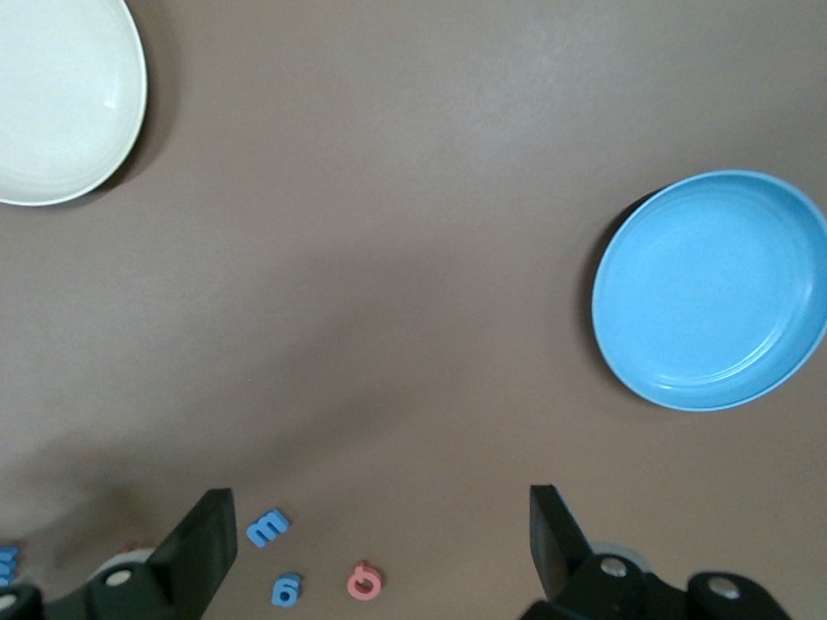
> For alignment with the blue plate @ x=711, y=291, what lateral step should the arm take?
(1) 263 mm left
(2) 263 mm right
(2)
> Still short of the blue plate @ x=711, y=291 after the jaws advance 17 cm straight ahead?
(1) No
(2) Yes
(2)
